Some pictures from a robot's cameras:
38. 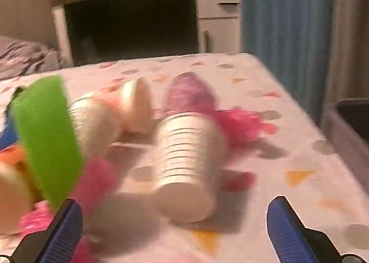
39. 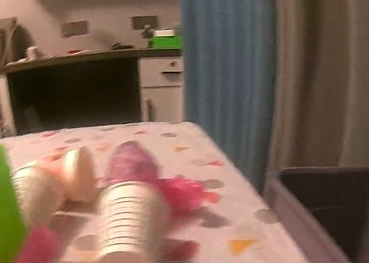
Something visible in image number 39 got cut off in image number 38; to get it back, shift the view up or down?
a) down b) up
b
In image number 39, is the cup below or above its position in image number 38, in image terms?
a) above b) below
b
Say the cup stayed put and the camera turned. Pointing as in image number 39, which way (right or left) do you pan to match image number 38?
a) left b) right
a
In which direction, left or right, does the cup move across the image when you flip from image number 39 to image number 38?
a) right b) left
a
